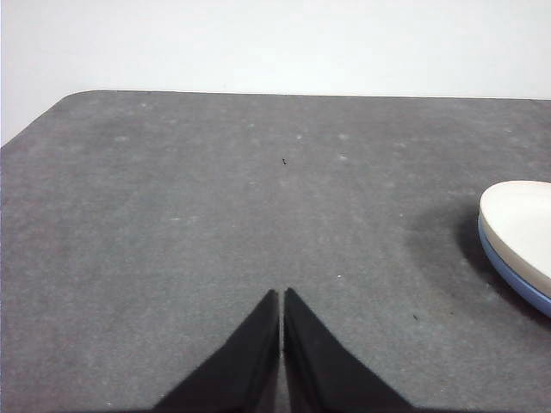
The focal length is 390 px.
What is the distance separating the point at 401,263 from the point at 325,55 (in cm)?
46.7

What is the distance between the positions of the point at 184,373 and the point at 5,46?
0.650 metres

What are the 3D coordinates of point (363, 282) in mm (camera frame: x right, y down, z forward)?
(64, 59, 305)

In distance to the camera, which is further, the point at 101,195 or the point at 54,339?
the point at 101,195

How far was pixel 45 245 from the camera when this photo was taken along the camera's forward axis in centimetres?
32.5

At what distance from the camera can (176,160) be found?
0.467m

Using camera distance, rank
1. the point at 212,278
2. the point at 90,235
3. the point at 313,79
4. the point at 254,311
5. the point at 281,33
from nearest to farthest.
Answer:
the point at 254,311, the point at 212,278, the point at 90,235, the point at 281,33, the point at 313,79

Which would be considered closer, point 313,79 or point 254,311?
point 254,311

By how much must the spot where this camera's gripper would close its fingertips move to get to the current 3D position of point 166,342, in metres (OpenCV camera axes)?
(-0.075, 0.057, 0.127)

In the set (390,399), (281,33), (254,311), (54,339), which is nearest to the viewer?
(390,399)

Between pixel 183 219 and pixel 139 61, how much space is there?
1.353ft

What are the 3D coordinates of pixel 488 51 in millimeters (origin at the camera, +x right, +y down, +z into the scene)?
(367, -277, 698)

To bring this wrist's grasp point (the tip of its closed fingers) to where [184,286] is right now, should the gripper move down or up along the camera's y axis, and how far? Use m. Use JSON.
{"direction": "down", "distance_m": 0.030}

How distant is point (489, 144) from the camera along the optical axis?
0.551 m

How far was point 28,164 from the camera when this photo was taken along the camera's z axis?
441 mm

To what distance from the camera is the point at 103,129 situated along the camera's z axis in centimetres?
53.6

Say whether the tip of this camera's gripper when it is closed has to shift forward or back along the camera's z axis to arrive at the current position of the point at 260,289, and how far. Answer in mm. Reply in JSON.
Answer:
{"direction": "forward", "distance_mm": 170}

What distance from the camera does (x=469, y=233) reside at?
36.8cm

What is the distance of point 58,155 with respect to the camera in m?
0.463

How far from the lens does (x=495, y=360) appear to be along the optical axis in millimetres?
251

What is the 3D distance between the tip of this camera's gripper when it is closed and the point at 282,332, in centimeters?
2.3

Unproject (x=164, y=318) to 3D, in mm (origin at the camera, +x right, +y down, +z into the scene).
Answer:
(-80, 76, 266)

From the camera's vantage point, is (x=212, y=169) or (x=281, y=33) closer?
(x=212, y=169)

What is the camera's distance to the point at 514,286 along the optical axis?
28.6 cm

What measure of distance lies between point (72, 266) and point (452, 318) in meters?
0.287

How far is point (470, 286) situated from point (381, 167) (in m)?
0.204

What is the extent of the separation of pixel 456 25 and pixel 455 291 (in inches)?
21.68
